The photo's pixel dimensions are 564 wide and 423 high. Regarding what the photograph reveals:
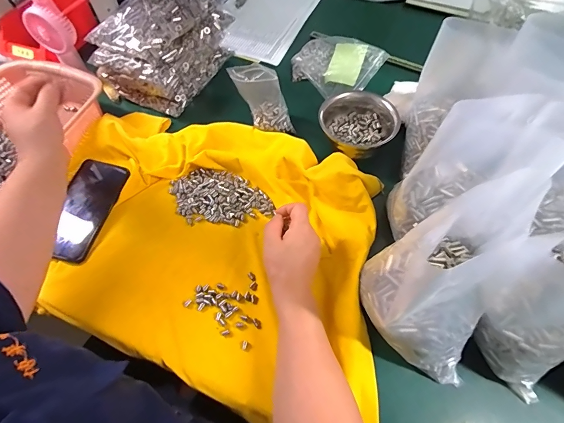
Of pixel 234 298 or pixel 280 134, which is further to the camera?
pixel 280 134

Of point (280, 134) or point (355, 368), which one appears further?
point (280, 134)

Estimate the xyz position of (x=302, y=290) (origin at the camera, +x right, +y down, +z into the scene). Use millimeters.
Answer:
(23, 89, 381)

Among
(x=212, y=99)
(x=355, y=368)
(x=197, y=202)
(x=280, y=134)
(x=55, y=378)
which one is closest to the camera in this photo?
(x=55, y=378)

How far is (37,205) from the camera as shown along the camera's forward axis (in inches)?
15.55

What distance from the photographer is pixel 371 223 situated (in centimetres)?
48.1

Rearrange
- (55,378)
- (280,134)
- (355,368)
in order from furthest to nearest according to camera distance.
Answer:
(280,134) > (355,368) > (55,378)

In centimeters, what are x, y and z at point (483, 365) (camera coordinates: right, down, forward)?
(23.5, 18.0, 39.7)

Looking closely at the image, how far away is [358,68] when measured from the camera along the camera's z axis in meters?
0.660

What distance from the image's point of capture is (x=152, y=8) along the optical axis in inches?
22.28

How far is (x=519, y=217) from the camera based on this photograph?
33.0 cm

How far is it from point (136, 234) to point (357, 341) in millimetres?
337

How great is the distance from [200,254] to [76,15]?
0.613 m

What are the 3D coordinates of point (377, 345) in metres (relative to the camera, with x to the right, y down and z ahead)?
(0.116, 0.162, 0.413)

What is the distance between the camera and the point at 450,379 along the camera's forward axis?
38.7cm

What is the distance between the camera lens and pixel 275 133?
59.6 cm

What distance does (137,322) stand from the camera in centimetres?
43.6

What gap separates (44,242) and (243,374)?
28.5cm

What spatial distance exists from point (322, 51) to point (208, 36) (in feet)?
0.792

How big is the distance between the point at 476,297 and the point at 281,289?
201mm

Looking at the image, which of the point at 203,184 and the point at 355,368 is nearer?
the point at 355,368

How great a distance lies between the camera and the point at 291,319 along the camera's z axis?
1.224ft

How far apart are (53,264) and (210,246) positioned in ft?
0.695
